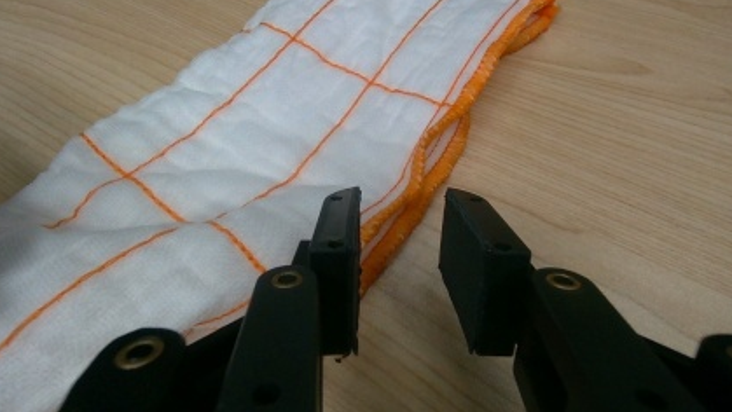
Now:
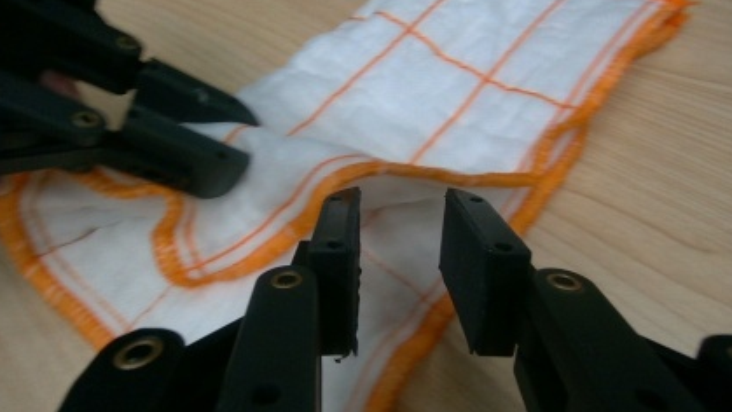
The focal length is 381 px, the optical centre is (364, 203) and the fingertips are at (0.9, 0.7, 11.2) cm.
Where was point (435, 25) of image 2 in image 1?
[320, 32]
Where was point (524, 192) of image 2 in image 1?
[409, 193]
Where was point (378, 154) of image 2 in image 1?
[262, 166]
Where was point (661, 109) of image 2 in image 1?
[538, 98]
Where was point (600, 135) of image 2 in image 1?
[482, 127]
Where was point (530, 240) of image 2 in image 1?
[415, 238]
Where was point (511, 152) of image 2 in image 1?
[391, 156]
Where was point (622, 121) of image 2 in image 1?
[503, 112]
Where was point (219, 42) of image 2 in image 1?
[106, 63]
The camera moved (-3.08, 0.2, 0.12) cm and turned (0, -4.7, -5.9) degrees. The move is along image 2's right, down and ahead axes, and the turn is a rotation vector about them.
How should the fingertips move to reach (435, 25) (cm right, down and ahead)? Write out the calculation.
Match in image 1: (320, 32)
Lens distortion: small
Without the rotation = (320, 32) rotated by (0, 4.7, 5.9) degrees = (369, 31)
Disparity in x = 369 - 435 = -66 px
Pixels from centre = 369 - 364 = 5 px
Depth = (focal length * move right - pixels from centre * move ahead) / disparity = (381 * (-3.08) - 5 * 0.12) / (-66) = (-1173.48 - 0.6) / (-66) = -1174.08 / (-66) = 17.8 cm
Right of the camera = (x - centre x) * depth / focal length = (435 - 364) * 17.8 / 381 = 3.3 cm
Down from the camera = (y - centre y) * depth / focal length = (25 - 203) * 17.8 / 381 = -8.3 cm
Offset = (right, down, depth) - fingertips = (3.3, -8.3, 17.8) - (0.9, 0.7, 11.2) = (2.4, -9.0, 6.6) cm
Between the fingers? no
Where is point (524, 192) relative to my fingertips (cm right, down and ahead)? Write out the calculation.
Match in image 1: (409, 193)
Lens distortion: small
Without the rotation = (409, 193) rotated by (0, 4.7, 5.9) degrees = (442, 199)
Disparity in x = 442 - 524 = -82 px
Pixels from centre = 442 - 364 = 78 px
Depth = (focal length * move right - pixels from centre * move ahead) / disparity = (381 * (-3.08) - 78 * 0.12) / (-82) = (-1173.48 - 9.36) / (-82) = -1182.84 / (-82) = 14.4 cm
Right of the camera = (x - centre x) * depth / focal length = (524 - 364) * 14.4 / 381 = 6.0 cm
Down from the camera = (y - centre y) * depth / focal length = (192 - 203) * 14.4 / 381 = -0.4 cm
Offset = (right, down, depth) - fingertips = (6.0, -0.4, 14.4) - (0.9, 0.7, 11.2) = (5.1, -1.1, 3.2) cm
Between the fingers? no
